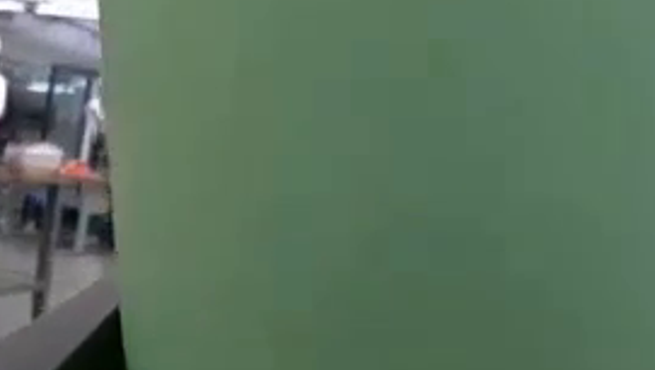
I'm checking: the green cup @ (453, 143) further than 3 centimetres from the camera? Yep.
does the camera sit more than 4 centimetres from the spot at (262, 250) Yep.
Where along the depth axis is the spot at (499, 322), counting from the camera? Reply in plain English. Depth: 6.6 centimetres.
